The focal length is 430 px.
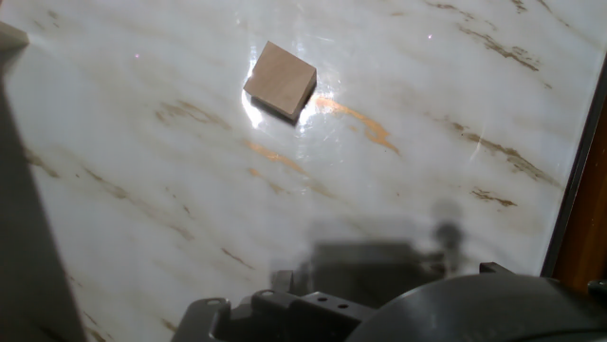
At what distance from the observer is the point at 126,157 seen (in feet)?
1.403

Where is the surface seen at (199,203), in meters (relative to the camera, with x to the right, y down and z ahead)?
(-0.110, 0.031, 0.429)

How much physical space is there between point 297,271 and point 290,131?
0.459 feet

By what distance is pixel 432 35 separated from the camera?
0.423 m

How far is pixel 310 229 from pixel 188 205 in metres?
0.125

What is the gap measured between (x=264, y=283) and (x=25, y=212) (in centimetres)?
24.9

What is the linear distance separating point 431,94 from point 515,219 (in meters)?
0.150

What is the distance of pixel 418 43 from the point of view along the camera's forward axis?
424 mm

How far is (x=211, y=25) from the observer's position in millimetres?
424

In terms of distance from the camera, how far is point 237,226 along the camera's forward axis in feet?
1.407

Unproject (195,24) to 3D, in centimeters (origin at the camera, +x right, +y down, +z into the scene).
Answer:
(-11.2, -14.6, 42.4)

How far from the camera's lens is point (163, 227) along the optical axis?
16.90 inches

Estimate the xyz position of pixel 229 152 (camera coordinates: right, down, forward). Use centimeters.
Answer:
(-8.0, -2.0, 42.7)

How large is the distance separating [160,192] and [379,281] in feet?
0.776

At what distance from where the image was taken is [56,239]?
0.430 metres

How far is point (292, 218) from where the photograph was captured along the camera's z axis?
1.407ft

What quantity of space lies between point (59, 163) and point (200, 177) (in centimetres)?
14.0

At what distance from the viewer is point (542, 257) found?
430 millimetres
